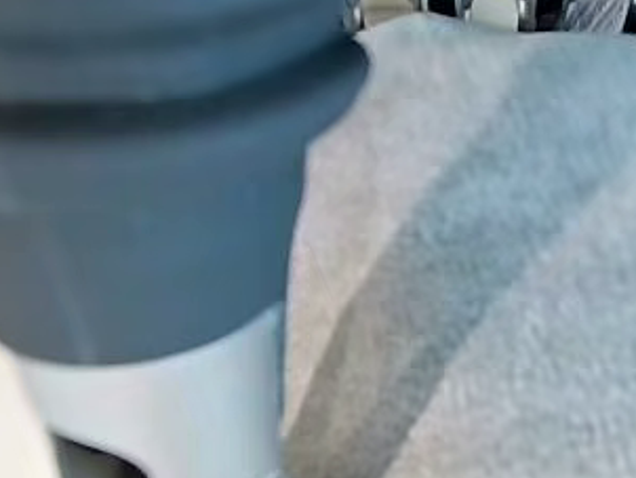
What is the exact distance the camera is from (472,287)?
0.122 m

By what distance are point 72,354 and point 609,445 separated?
8.3 cm

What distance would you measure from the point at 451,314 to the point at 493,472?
1.12 inches

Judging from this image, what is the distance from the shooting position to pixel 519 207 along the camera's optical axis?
125mm

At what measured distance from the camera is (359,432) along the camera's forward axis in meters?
0.112

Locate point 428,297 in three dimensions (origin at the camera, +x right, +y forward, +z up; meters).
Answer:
(0.021, 0.122, -0.011)

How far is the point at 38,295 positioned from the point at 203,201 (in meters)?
0.016

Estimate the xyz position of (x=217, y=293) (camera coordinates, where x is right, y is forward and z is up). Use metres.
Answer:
(-0.008, 0.057, -0.005)

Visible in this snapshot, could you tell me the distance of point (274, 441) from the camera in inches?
3.02

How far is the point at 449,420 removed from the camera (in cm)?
11.1

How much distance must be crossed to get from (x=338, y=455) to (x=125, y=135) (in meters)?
0.080

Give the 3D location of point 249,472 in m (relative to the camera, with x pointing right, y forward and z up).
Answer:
(-0.007, 0.075, -0.026)

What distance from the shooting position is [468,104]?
13.6 centimetres

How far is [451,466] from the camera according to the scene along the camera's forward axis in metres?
0.107

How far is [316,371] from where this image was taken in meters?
0.119

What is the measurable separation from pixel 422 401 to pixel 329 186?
47 mm

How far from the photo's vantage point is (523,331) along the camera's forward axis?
0.378ft
